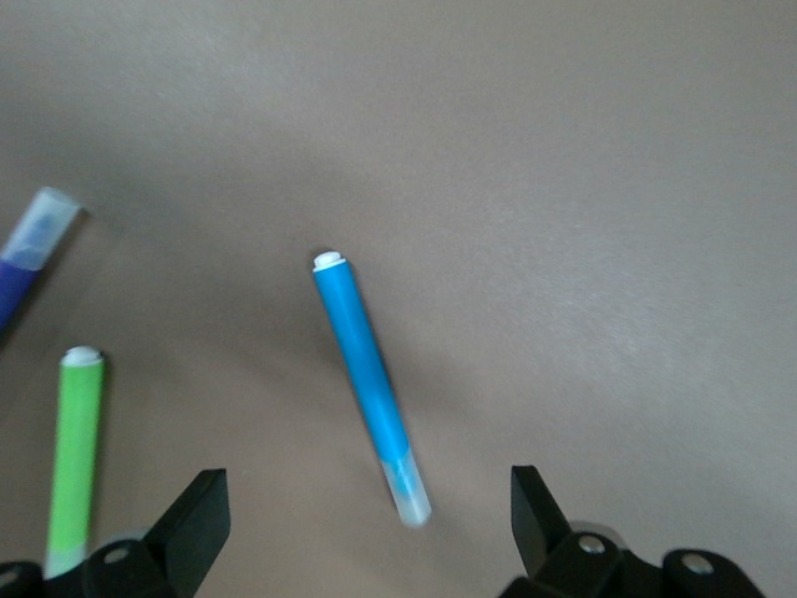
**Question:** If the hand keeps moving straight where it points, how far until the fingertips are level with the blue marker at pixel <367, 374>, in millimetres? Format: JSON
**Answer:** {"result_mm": 53}

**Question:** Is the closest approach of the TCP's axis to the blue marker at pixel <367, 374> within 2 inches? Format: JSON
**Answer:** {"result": true}

